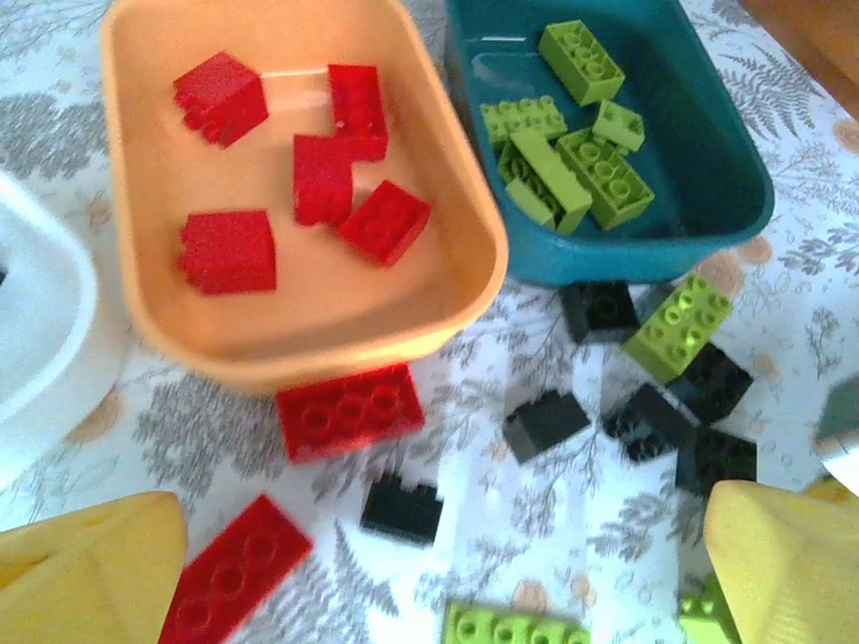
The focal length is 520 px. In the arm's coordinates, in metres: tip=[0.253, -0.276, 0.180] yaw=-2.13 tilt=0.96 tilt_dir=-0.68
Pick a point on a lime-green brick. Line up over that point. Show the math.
Lime-green brick: at (669, 341)
Spot straight below the gripper: (379, 570)
Error right in the picture ≈ 0.152 m
Error up in the picture ≈ 0.113 m
Picture right, in the arm's axes = (cos(yaw), sin(yaw)) = (cos(-2.13), sin(-2.13)) = (-0.531, -0.848)
Picture up, in the arm's axes = (-sin(yaw), cos(yaw)) = (0.848, -0.531)
Move = error right × picture right + error up × picture up = 0.152 × (-0.531, -0.848) + 0.113 × (0.848, -0.531) = (0.015, -0.189) m
Goal = tip + move = (0.253, -0.276) + (0.015, -0.189) = (0.268, -0.465) m
Length of the move = √(0.015² + (-0.189)²) = 0.190 m
Lined up to begin with (within 0.02 m)? 0.190 ≥ 0.02, so no
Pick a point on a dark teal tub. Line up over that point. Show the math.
Dark teal tub: at (699, 161)
Spot straight below the gripper: (379, 570)
Error right in the picture ≈ 0.191 m
Error up in the picture ≈ 0.234 m
Picture right, in the arm's axes = (cos(yaw), sin(yaw)) = (cos(-2.13), sin(-2.13)) = (-0.531, -0.848)
Picture up, in the arm's axes = (-sin(yaw), cos(yaw)) = (0.848, -0.531)
Move = error right × picture right + error up × picture up = 0.191 × (-0.531, -0.848) + 0.234 × (0.848, -0.531) = (0.097, -0.286) m
Goal = tip + move = (0.253, -0.276) + (0.097, -0.286) = (0.350, -0.562) m
Length of the move = √(0.097² + (-0.286)²) = 0.302 m
Lined up to begin with (within 0.02 m)? 0.302 ≥ 0.02, so no
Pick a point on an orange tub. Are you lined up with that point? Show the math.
Orange tub: at (341, 315)
Spot straight below the gripper: (379, 570)
Error right in the picture ≈ -0.026 m
Error up in the picture ≈ 0.124 m
Picture right, in the arm's axes = (cos(yaw), sin(yaw)) = (cos(-2.13), sin(-2.13)) = (-0.531, -0.848)
Picture up, in the arm's axes = (-sin(yaw), cos(yaw)) = (0.848, -0.531)
Move = error right × picture right + error up × picture up = -0.026 × (-0.531, -0.848) + 0.124 × (0.848, -0.531) = (0.119, -0.044) m
Goal = tip + move = (0.253, -0.276) + (0.119, -0.044) = (0.372, -0.320) m
Length of the move = √(0.119² + (-0.044)²) = 0.127 m
Lined up (within 0.02 m)? 0.127 ≥ 0.02, so no
